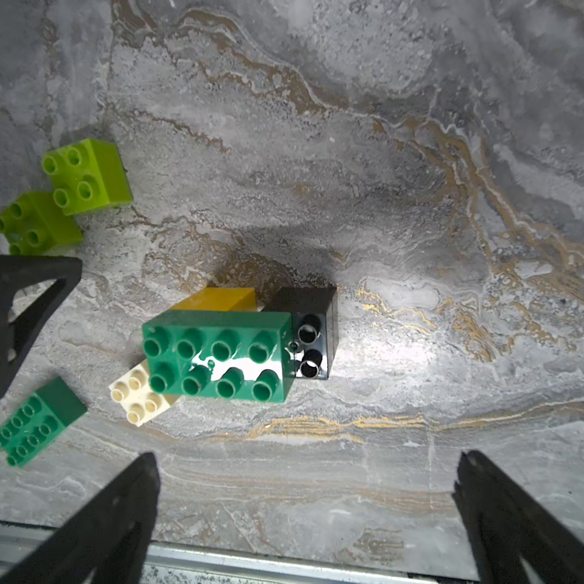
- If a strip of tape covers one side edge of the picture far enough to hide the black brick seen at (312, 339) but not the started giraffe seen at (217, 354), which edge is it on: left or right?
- right
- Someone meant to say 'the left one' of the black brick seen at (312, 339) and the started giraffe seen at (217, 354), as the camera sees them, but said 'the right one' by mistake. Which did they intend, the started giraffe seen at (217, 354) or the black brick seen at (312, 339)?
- the started giraffe
